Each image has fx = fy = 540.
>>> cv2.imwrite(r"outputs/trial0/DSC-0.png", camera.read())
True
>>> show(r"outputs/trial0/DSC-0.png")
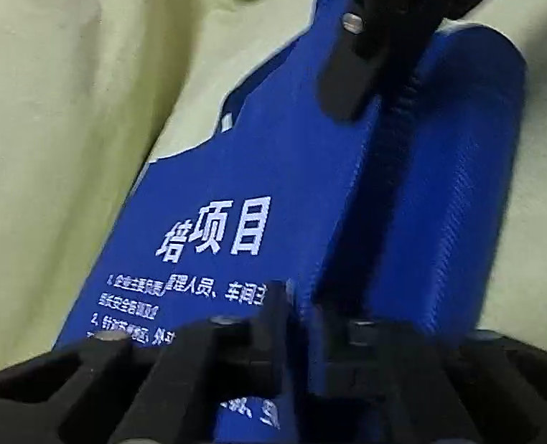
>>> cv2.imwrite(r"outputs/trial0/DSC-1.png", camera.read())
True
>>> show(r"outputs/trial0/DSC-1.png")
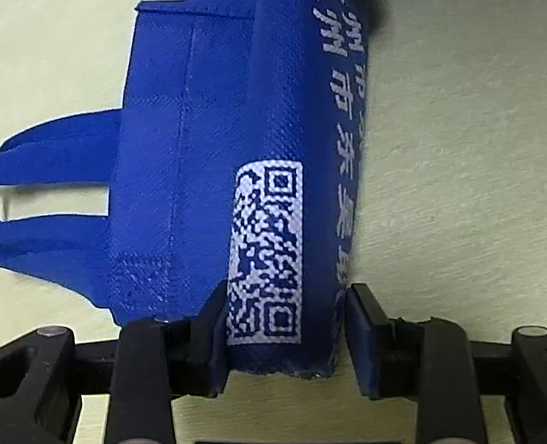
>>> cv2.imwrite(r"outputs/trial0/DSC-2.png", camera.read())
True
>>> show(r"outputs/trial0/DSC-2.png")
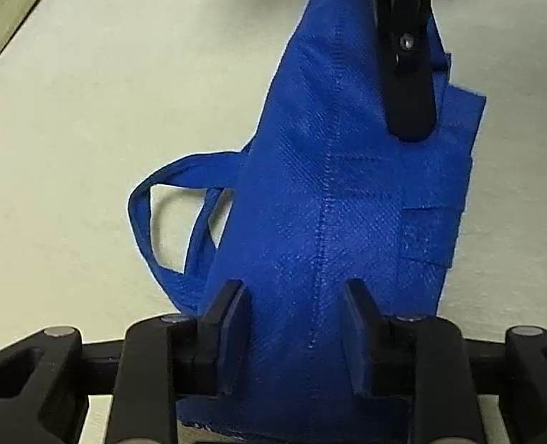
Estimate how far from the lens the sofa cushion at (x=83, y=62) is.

Around 36.5 cm.

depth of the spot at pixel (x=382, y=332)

Estimated at 10.9 cm.

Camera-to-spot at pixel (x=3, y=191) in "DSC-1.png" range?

It's about 30.6 cm away.

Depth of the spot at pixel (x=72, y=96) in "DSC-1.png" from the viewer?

30.0 cm, roughly.

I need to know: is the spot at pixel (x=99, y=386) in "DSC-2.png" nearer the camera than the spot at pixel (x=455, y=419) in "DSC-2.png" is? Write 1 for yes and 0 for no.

0

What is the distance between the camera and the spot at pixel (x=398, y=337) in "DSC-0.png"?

9.6 cm from the camera.

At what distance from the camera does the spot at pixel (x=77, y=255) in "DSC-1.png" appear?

Roughly 22.4 cm from the viewpoint.

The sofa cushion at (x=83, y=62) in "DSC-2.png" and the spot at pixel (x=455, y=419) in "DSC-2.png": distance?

About 37.0 cm.

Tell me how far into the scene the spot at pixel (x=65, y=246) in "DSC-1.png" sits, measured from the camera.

The camera is 22.7 cm from the spot at pixel (x=65, y=246) in "DSC-1.png".

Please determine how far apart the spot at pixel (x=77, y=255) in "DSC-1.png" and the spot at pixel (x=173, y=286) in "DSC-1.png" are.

Roughly 5.9 cm in a straight line.

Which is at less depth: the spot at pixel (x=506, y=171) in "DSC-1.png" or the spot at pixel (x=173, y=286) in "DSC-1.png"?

It's the spot at pixel (x=506, y=171) in "DSC-1.png".

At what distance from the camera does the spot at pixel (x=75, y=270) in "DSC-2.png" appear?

Depth: 26.3 cm.

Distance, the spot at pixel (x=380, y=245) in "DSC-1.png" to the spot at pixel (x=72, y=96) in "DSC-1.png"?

Best guess: 21.8 cm.

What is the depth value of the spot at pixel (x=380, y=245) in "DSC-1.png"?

Around 17.8 cm.

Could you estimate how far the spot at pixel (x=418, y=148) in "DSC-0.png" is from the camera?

About 16.3 cm.

